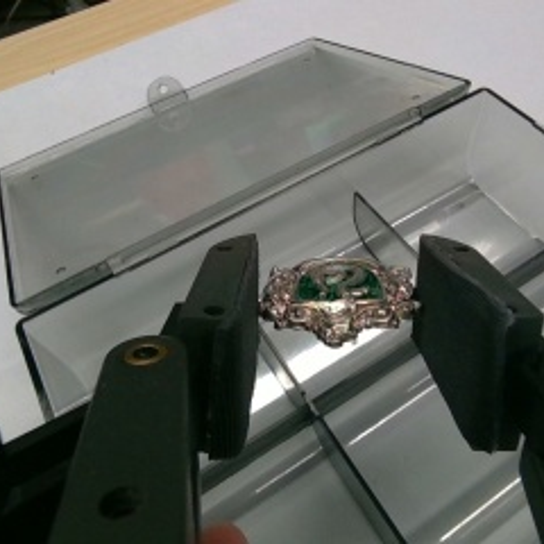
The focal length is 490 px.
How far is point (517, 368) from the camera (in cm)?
7.7
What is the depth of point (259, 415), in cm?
16.2
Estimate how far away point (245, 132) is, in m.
0.244
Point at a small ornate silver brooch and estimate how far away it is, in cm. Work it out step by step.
Pixel: (332, 298)
Opposite edges: (261, 302), (413, 302)
Size in the image = 413 - 261 = 152 px
Physical size: about 3.0 cm
Depth = focal length * physical size / size in the image = 490 * 3.0 / 152 = 9.7 cm
